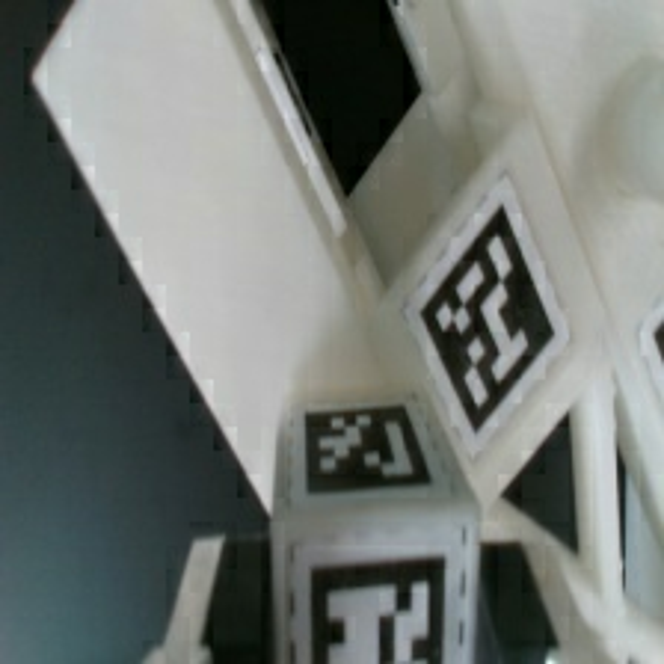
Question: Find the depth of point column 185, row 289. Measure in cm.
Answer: 13.0

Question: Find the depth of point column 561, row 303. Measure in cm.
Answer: 12.1

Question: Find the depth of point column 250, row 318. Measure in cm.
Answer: 13.0

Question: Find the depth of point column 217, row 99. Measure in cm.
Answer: 12.3

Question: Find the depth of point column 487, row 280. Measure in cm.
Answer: 12.0

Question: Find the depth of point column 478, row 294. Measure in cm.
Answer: 12.1

